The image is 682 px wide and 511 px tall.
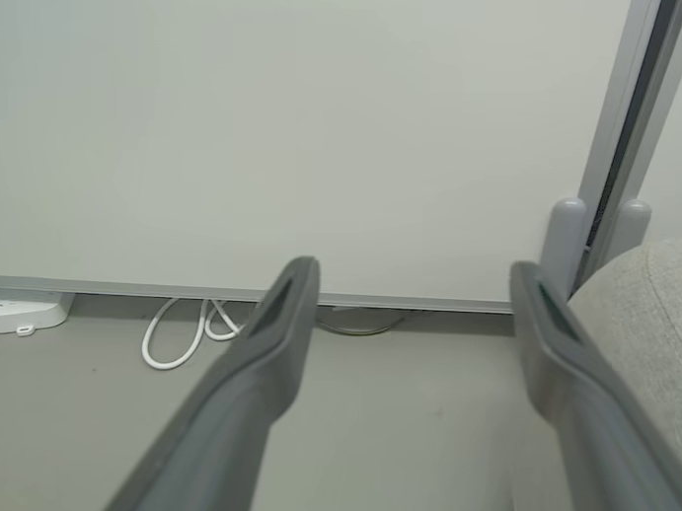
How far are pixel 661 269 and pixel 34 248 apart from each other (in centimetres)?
71.1

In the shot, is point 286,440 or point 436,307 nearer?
point 286,440

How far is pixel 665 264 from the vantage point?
10.53 inches

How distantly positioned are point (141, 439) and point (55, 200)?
11.83 inches

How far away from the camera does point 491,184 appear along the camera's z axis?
0.542m

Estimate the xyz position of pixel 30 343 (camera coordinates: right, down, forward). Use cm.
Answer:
(-42.0, 12.0, 71.8)

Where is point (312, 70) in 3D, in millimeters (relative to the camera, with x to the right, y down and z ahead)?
(-29, -189, 498)

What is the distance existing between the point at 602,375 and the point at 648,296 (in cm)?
22.9

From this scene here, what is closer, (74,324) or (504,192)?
(504,192)

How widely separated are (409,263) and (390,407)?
0.182m

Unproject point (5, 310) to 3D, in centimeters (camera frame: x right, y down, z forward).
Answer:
(-45.7, 7.5, 72.6)

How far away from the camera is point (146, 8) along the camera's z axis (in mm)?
486

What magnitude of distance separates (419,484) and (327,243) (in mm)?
300

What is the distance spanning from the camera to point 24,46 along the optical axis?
0.524 metres

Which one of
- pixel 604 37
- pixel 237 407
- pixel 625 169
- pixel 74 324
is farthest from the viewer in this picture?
pixel 74 324

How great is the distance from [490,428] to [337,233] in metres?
0.304

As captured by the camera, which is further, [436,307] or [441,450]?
[436,307]

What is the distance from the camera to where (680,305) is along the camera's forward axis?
233 millimetres

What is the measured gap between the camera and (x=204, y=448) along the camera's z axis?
0.069 m

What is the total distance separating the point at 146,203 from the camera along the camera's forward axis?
0.614 meters

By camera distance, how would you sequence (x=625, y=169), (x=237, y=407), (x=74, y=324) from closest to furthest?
(x=237, y=407) → (x=625, y=169) → (x=74, y=324)

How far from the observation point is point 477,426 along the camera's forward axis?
571mm

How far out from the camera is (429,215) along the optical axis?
57.5 cm
